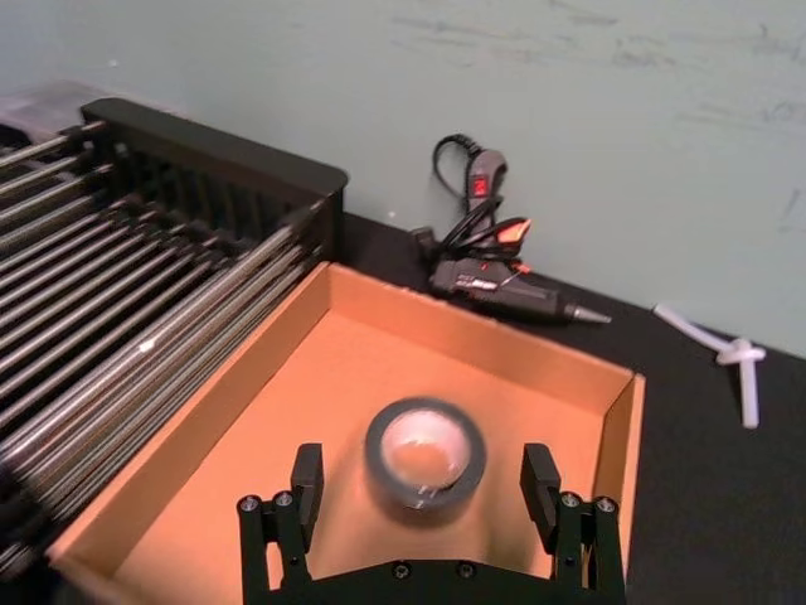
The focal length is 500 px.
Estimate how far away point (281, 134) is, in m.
0.421
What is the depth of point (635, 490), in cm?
26.1
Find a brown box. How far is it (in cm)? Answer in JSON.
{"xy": [354, 343], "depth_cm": 32.2}
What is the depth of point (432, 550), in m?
0.231
